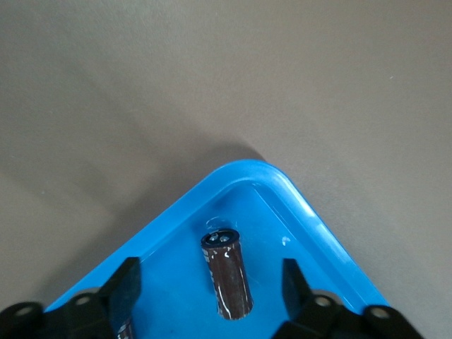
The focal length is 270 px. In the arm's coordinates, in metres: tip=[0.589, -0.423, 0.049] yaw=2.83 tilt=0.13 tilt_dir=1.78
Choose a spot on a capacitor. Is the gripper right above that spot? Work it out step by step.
Capacitor: pixel (227, 275)
Going straight down, the gripper lands at: (211, 256)
Error right in the picture ≈ 0.011 m
Error up in the picture ≈ -0.015 m
Picture right, in the arm's axes = (cos(yaw), sin(yaw)) = (cos(2.83), sin(2.83)) = (-0.952, 0.307)
Picture up, in the arm's axes = (-sin(yaw), cos(yaw)) = (-0.307, -0.952)
Move = error right * picture right + error up * picture up = 0.011 * (-0.952, 0.307) + (-0.015) * (-0.307, -0.952) = (-0.006, 0.018) m
Goal = tip + move = (0.589, -0.423) + (-0.006, 0.018) = (0.583, -0.405) m
Length of the move = sqrt((-0.006)^2 + 0.018^2) = 0.019 m
Lined up (within 0.02 m)? 0.019 < 0.02, so yes
